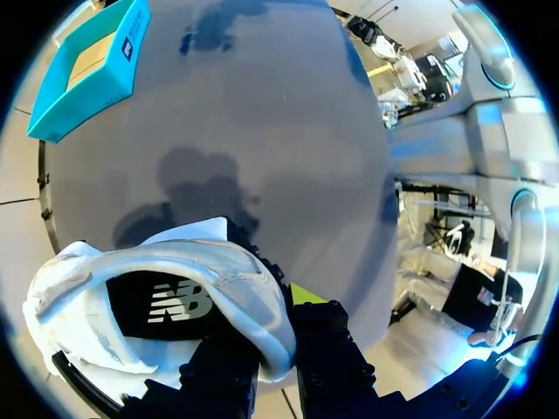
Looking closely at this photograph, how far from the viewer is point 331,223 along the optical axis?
414mm

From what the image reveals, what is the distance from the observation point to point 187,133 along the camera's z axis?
0.305 m

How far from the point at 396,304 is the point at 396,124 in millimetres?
2083

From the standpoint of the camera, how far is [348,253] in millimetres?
440

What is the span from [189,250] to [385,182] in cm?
51.9

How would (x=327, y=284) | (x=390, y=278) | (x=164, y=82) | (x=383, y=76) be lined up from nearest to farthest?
(x=164, y=82) → (x=327, y=284) → (x=390, y=278) → (x=383, y=76)

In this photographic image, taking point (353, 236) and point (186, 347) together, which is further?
point (353, 236)

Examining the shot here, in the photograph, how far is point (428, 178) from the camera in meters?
0.619

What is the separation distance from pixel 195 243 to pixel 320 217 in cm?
34.2

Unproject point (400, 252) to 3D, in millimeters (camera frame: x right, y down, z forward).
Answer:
(1201, 382, 1496)

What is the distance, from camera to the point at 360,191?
1.405 feet

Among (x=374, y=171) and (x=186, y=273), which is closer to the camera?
(x=186, y=273)

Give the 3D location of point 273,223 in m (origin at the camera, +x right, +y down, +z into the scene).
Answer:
(-0.008, 0.021, 0.374)

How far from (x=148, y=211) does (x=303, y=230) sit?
1.067ft

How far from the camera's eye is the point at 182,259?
75 mm

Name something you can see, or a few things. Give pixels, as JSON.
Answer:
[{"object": "shoe", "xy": [175, 289]}]

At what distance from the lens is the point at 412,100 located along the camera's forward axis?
4.868ft

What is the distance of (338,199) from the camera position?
412 millimetres
